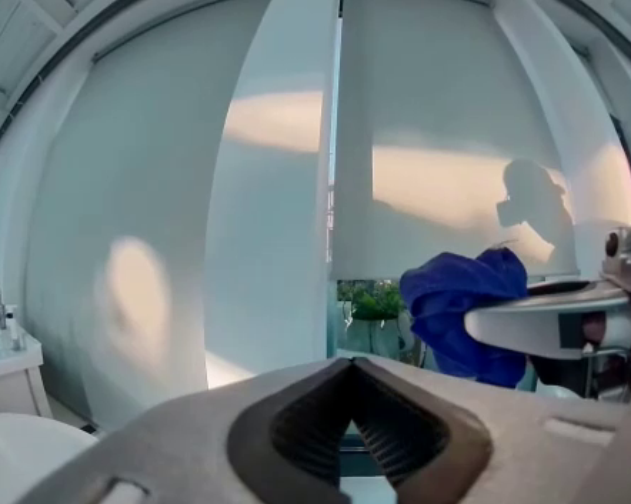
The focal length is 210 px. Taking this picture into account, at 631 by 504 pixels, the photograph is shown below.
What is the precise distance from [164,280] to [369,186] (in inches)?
23.73

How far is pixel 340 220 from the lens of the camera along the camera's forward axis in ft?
1.645

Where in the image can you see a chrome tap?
(0,311)

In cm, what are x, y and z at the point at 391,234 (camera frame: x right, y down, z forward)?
(17.7, -4.1, 47.9)

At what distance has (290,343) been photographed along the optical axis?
333 mm

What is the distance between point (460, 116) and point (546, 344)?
0.693 m

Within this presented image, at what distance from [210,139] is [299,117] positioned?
364 millimetres

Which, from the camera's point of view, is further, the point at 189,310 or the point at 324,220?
the point at 189,310

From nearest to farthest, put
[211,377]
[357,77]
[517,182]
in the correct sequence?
[211,377] < [517,182] < [357,77]

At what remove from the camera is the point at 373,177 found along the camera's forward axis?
502mm

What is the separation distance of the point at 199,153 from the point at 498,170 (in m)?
0.871

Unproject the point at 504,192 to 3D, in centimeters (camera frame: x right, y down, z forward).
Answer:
(51.3, -17.2, 44.4)

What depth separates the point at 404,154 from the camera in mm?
497

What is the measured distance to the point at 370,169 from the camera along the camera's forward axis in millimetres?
505

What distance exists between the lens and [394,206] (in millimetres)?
486

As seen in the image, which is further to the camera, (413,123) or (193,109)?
(193,109)

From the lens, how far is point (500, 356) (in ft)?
0.373

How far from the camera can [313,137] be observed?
366 millimetres
